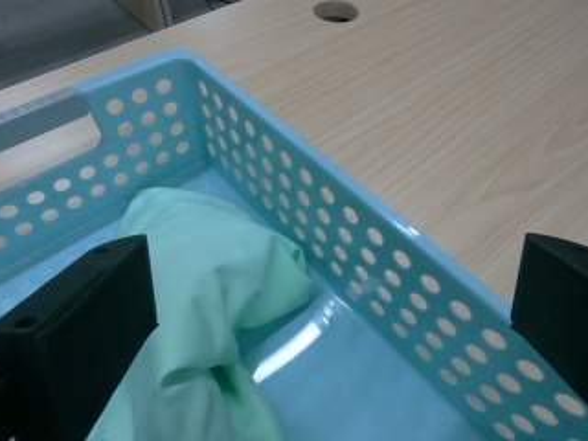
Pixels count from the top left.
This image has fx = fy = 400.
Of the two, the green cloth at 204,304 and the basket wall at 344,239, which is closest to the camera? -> green cloth
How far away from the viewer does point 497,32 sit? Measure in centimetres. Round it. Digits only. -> 41
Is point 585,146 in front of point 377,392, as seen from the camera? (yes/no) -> no
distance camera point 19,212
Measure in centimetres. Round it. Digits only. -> 22
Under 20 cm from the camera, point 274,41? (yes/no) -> no
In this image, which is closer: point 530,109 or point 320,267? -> point 320,267
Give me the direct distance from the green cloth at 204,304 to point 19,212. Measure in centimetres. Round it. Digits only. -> 14
